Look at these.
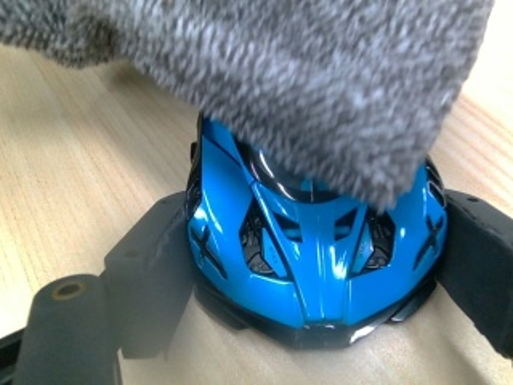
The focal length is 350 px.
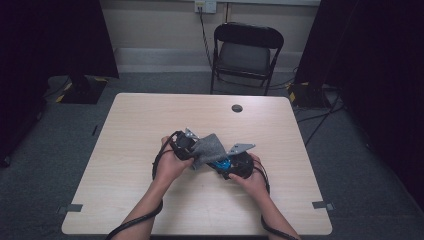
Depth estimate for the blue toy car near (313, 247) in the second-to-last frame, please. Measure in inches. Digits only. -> 2.9
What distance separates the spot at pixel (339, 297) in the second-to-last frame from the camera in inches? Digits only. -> 2.8
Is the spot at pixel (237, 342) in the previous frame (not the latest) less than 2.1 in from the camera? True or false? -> false
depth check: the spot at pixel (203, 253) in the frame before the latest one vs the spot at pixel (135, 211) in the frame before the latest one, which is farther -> spot at pixel (135, 211) in the frame before the latest one
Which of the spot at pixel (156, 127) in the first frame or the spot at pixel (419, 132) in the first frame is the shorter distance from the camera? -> spot at pixel (419, 132) in the first frame
